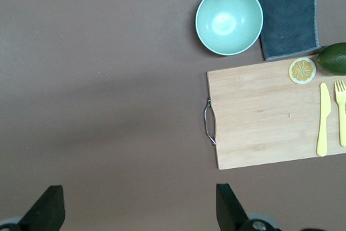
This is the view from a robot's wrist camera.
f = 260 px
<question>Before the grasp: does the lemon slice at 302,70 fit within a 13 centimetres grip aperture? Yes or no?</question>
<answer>yes</answer>
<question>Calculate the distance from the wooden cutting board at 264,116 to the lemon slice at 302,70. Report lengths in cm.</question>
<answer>12.9 centimetres</answer>
